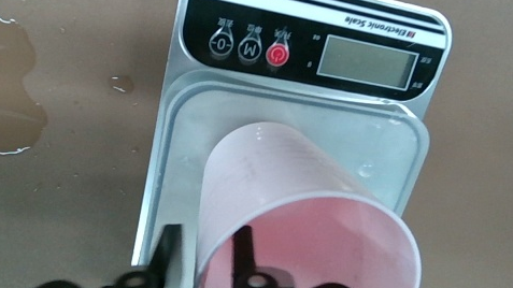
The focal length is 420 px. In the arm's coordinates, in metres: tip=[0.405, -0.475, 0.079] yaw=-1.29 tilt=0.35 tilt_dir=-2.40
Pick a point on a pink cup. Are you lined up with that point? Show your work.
Pink cup: pixel (322, 229)
Going straight down, the gripper lands at: (207, 251)
Error right in the image ≈ 0.056 m
Error up in the image ≈ -0.017 m (measured in the arm's xy plane; from this camera angle, the point appears above the landing spot)
Image right, in the arm's axes = (cos(yaw), sin(yaw)) = (cos(-1.29), sin(-1.29)) = (0.277, -0.961)
Image up, in the arm's axes = (-sin(yaw), cos(yaw)) = (0.961, 0.277)
Move = error right × image right + error up × image up = 0.056 × (0.277, -0.961) + (-0.017) × (0.961, 0.277) = (-0.001, -0.059) m
Goal = tip + move = (0.405, -0.475) + (-0.001, -0.059) = (0.404, -0.534) m
Length of the move = √((-0.001)² + (-0.059)²) = 0.059 m
Lined up (within 0.02 m)? 0.059 ≥ 0.02, so no
